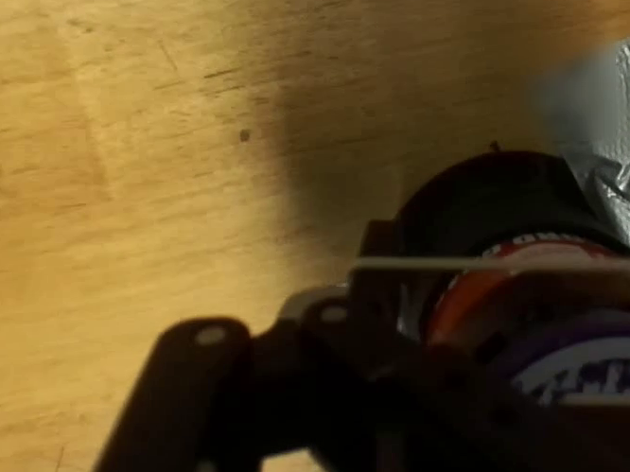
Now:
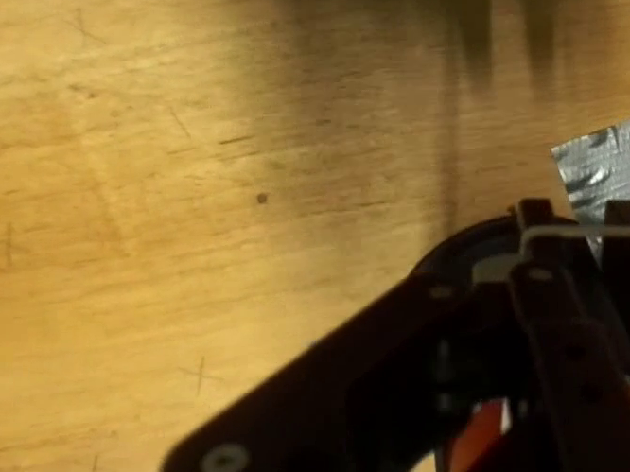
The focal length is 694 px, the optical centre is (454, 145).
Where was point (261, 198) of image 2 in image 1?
[243, 135]
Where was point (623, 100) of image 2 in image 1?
[595, 27]
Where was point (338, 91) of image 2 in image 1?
[318, 21]
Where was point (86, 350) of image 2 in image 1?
[61, 310]
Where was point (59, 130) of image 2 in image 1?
[55, 65]
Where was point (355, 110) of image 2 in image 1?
[334, 41]
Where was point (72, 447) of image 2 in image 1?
[36, 433]
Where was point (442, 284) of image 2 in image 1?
on the gripper
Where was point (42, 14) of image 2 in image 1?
out of view
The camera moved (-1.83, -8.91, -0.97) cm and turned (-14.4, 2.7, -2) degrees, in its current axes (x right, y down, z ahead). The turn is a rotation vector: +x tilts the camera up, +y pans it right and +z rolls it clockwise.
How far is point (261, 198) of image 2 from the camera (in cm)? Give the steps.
Match in image 1: (243, 135)
Lens distortion: small
Without the rotation = (243, 135) rotated by (14.4, -2.7, 2) degrees = (201, -54)
Disparity in y = -54 - 198 = -252 px
Pixels from centre = -54 - 145 = -199 px
Depth = (focal length * move down - pixels from centre * move ahead) / disparity = (694 * (-8.91) - (-199) * (-0.97)) / (-252) = (-6183.54 - 193.03) / (-252) = -6376.57 / (-252) = 25.3 cm
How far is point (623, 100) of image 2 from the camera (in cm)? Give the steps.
Match in image 1: (595, 27)
Lens distortion: small
Without the rotation = (595, 27) rotated by (14.4, -2.7, 2) degrees = (578, -158)
Disparity in y = -158 - 100 = -258 px
Pixels from centre = -158 - 145 = -303 px
Depth = (focal length * move down - pixels from centre * move ahead) / disparity = (694 * (-8.91) - (-303) * (-0.97)) / (-258) = (-6183.54 - 293.91) / (-258) = -6477.45 / (-258) = 25.1 cm
